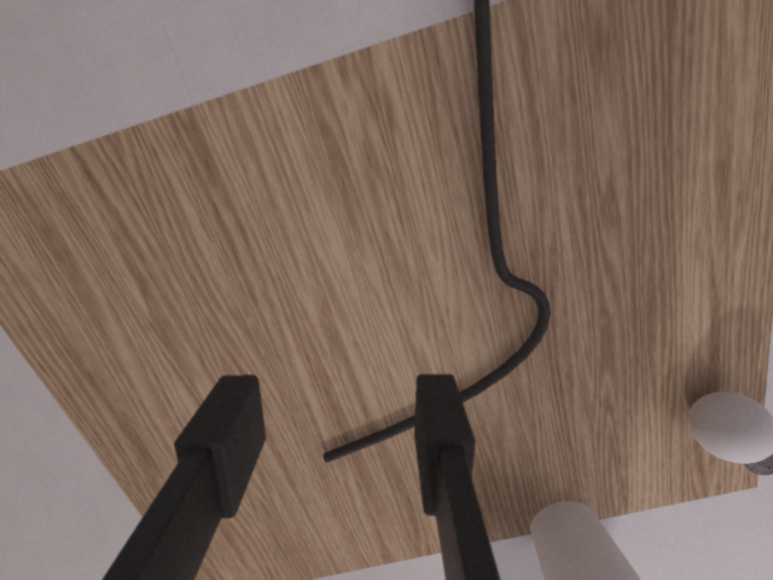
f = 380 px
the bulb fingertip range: 230 mm
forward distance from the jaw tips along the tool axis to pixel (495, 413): 115 mm
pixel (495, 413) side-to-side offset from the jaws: right: 82 mm
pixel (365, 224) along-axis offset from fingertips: 113 mm
